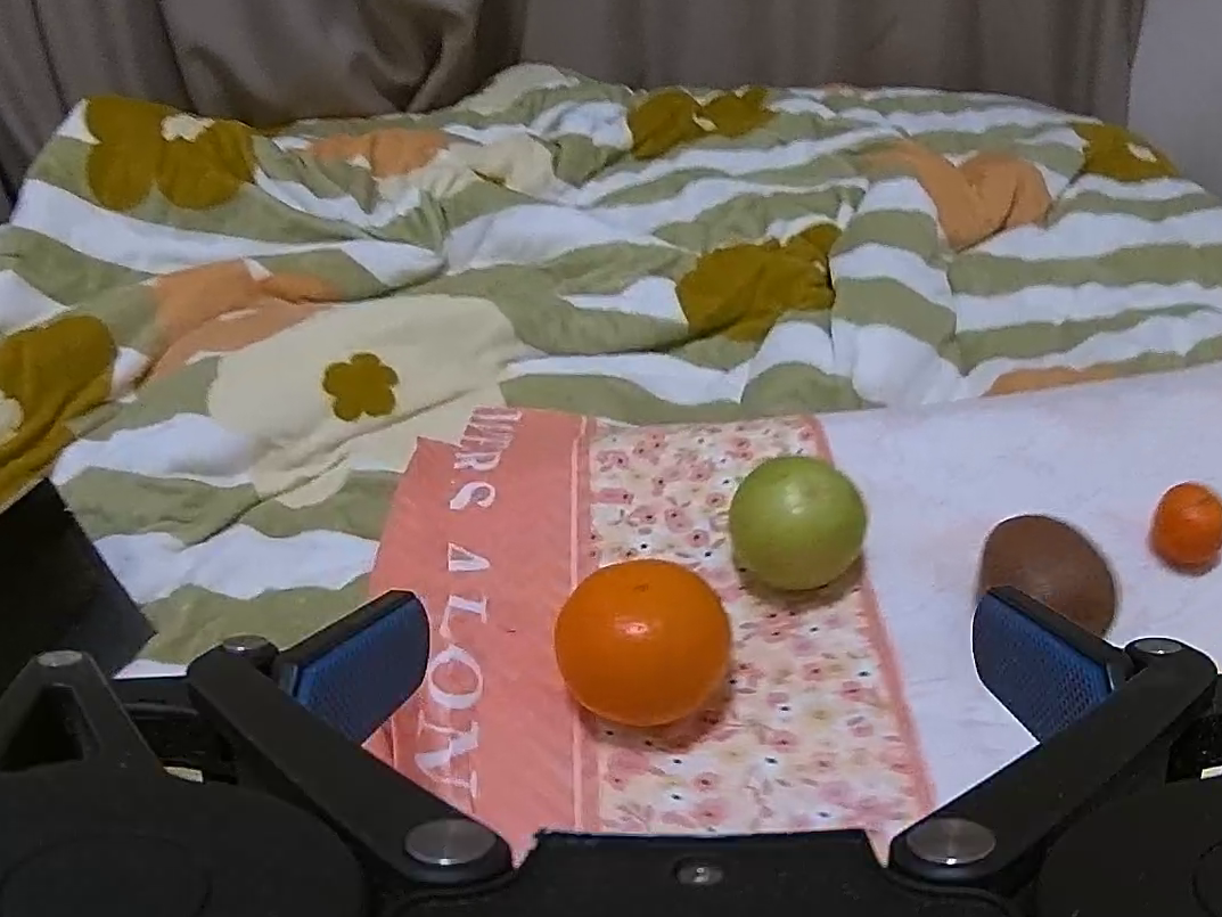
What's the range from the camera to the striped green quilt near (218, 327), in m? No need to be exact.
Looking through the camera, the striped green quilt near (218, 327) is about 0.74 m away.
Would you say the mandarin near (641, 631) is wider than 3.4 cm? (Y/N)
Y
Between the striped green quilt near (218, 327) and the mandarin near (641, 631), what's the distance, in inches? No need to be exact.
The segment joining the striped green quilt near (218, 327) and the mandarin near (641, 631) has a length of 27 in.
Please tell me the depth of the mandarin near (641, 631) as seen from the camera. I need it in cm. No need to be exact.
Looking through the camera, the mandarin near (641, 631) is about 26 cm away.
